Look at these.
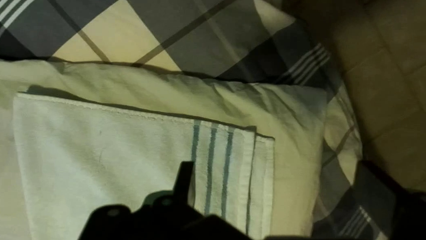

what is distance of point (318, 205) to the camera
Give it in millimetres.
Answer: 481 mm from the camera.
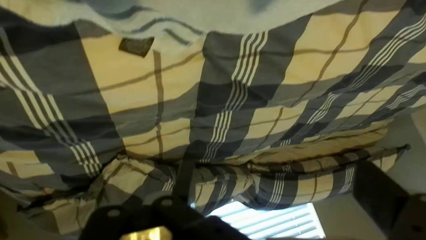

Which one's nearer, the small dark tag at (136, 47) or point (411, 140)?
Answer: The small dark tag at (136, 47) is nearer.
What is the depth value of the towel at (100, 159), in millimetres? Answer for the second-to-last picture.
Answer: Estimated at 418 mm.
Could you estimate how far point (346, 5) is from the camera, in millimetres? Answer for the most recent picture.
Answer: 388 mm.
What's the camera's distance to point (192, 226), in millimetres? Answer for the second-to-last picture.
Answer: Estimated at 93 mm.
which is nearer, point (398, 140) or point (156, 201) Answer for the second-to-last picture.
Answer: Point (156, 201) is in front.
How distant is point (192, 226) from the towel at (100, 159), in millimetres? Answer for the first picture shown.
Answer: It comes to 358 mm.
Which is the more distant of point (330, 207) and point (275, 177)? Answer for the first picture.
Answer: Point (330, 207), by depth.
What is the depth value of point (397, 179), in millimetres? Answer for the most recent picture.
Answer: Looks like 1431 mm.
